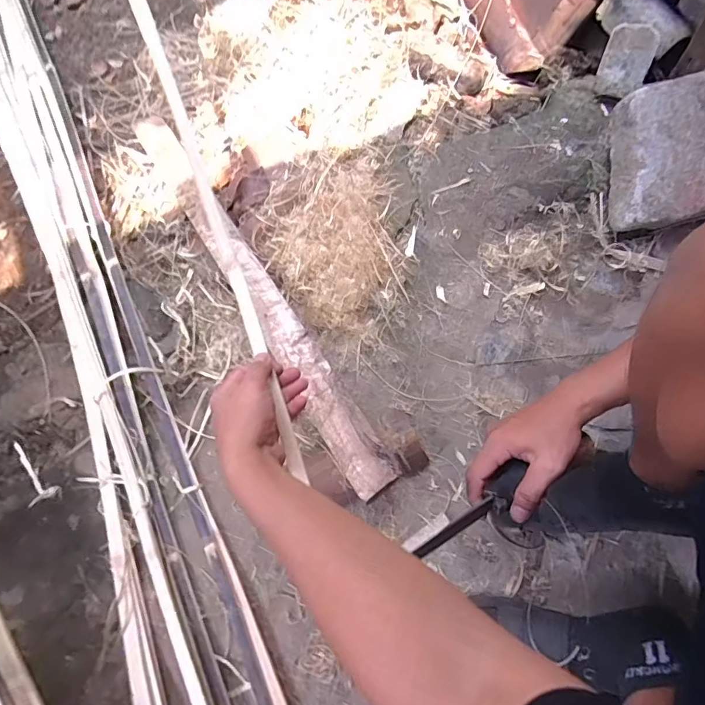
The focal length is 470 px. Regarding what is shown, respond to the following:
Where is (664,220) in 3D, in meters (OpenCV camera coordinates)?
(0.454, -0.193, 0.632)

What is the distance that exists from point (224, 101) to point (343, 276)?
0.46 meters

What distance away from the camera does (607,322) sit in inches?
26.46

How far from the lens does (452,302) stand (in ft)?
2.30

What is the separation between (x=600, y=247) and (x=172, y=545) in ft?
2.45

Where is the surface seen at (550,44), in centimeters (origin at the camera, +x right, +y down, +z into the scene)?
(36.6, -56.8, 80.7)

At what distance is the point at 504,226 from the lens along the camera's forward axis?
723mm

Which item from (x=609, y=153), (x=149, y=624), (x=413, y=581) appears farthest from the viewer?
(x=609, y=153)

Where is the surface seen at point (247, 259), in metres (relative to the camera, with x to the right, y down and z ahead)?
(-0.155, -0.142, 0.719)

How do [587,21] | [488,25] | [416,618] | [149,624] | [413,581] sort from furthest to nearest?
1. [488,25]
2. [587,21]
3. [149,624]
4. [413,581]
5. [416,618]

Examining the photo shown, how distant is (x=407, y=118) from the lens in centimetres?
83.3

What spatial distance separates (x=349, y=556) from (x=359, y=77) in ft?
2.81

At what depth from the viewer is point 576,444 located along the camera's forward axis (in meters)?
0.43

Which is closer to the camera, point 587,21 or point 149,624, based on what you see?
point 149,624

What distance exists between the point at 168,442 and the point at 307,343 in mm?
251

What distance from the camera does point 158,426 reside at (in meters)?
0.71

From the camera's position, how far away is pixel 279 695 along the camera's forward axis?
589 mm

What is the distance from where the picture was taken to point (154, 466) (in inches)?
27.07

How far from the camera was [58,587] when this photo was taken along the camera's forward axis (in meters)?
0.70

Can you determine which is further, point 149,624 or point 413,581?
point 149,624

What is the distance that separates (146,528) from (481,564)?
0.44 meters

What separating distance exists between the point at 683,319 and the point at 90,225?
2.903ft

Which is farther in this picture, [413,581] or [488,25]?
[488,25]
